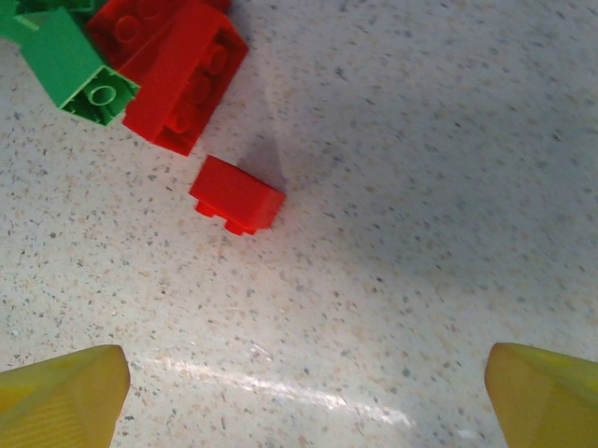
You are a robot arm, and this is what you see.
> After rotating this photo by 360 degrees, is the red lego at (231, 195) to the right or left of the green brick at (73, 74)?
right
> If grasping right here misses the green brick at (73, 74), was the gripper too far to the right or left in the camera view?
right
